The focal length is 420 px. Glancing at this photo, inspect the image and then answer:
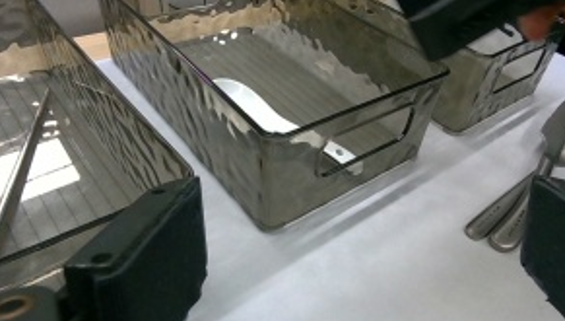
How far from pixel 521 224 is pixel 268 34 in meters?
0.309

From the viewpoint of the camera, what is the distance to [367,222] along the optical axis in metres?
0.274

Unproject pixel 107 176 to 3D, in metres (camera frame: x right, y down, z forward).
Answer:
(-0.113, 0.010, 0.290)

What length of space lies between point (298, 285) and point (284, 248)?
0.088 feet

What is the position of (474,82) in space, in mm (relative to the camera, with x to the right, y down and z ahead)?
(153, -62, 321)

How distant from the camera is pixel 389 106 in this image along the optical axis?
25.6cm

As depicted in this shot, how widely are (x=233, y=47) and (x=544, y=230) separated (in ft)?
1.310

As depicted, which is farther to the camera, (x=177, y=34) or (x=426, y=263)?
(x=177, y=34)

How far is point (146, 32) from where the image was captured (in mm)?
305

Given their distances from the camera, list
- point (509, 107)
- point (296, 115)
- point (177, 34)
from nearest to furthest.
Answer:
point (296, 115) → point (509, 107) → point (177, 34)

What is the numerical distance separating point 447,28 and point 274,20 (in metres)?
0.278

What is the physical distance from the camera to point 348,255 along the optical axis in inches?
9.96

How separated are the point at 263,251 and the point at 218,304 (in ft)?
0.135

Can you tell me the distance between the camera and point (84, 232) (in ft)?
0.536

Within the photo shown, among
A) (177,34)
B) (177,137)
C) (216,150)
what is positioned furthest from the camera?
(177,34)

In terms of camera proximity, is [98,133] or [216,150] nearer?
[216,150]

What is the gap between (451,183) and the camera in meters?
0.307

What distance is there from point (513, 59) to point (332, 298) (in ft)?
0.830

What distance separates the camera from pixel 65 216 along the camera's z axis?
0.263 meters

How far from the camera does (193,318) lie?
22.0cm

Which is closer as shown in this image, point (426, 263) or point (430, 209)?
point (426, 263)

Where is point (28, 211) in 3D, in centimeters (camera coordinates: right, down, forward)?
(-14.8, 3.0, 26.5)

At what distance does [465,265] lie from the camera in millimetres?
250
